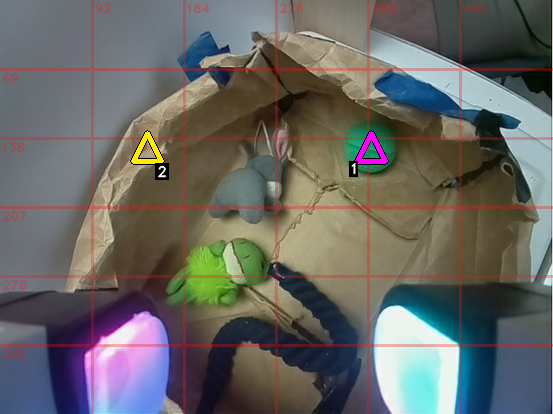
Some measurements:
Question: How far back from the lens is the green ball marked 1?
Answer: Approx. 21cm.

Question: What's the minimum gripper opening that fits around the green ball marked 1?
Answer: Approx. 4cm.

